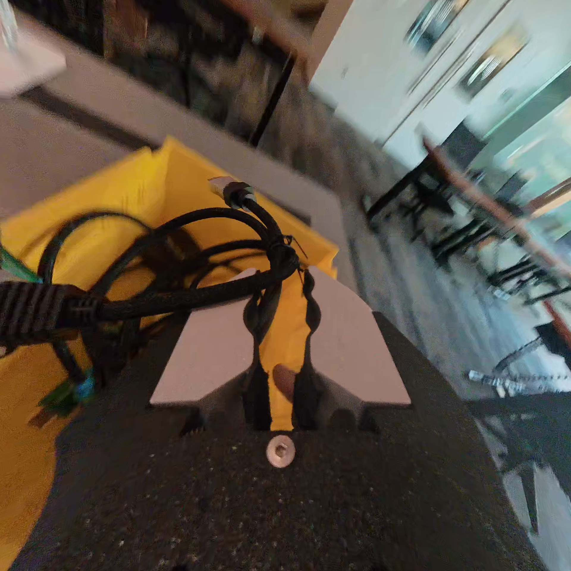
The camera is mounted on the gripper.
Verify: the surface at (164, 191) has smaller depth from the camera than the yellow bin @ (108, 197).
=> No
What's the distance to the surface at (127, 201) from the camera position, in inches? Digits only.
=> 8.4
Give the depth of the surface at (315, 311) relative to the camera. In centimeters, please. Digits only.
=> 9.8
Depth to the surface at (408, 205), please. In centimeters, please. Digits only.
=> 264.4
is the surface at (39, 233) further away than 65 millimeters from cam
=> Yes
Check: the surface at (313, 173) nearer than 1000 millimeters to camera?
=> No
